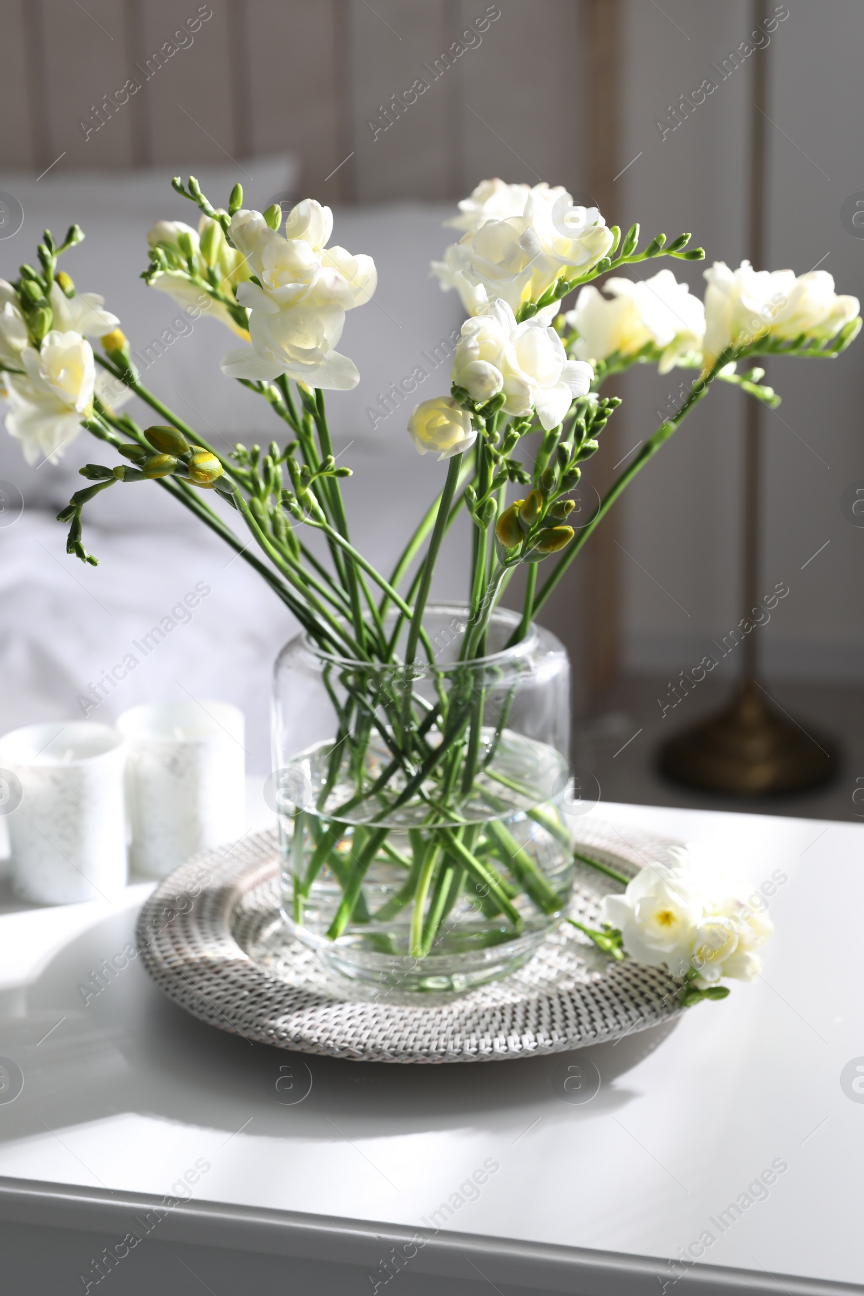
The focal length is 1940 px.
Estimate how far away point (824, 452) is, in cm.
290.3
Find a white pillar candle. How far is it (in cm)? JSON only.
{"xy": [183, 781], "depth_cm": 131.6}
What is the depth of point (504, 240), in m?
0.943
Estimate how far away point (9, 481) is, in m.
2.161
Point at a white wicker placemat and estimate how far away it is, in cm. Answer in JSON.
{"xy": [359, 1021], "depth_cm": 107.6}
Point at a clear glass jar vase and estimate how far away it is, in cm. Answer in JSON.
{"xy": [424, 804], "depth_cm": 109.0}
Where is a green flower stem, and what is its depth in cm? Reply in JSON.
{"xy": [630, 474], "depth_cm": 110.5}
